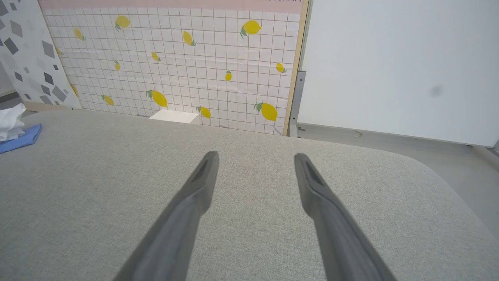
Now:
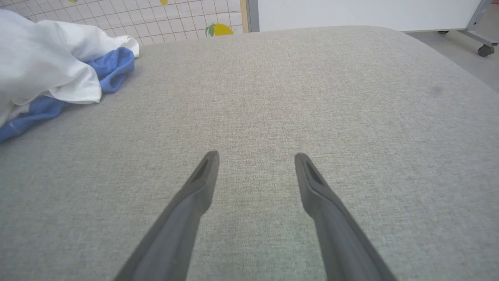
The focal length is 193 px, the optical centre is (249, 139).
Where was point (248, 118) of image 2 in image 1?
[304, 253]
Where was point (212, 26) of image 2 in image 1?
[261, 104]
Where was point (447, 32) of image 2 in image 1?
[474, 146]
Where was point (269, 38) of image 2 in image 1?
[318, 156]
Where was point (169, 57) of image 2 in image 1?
[239, 158]
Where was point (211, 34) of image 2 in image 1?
[258, 109]
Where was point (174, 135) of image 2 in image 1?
[247, 254]
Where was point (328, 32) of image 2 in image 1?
[368, 161]
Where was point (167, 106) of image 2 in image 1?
[240, 218]
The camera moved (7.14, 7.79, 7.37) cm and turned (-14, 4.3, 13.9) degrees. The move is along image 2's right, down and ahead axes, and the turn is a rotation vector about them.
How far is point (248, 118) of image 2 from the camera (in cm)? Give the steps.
Same point in image 1: (304, 253)
Lens distortion: small
With the camera's turn undone = (304, 253) rotated by (14, -4.3, -13.9) degrees = (302, 183)
Disparity in y = 183 − 118 = 65 px
Pixels from centre = 183 − 139 = 44 px
Depth = (focal length × move down − pixels from centre × move ahead) / disparity = (193 × 7.79 − 44 × 7.37) / 65 = (1503.47 − 324.28) / 65 = 1179.19 / 65 = 18.1 cm
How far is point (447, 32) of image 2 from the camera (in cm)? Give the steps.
Same point in image 1: (474, 146)
Lens distortion: too large to triangulate
Estimated depth ≈ 104.5 cm
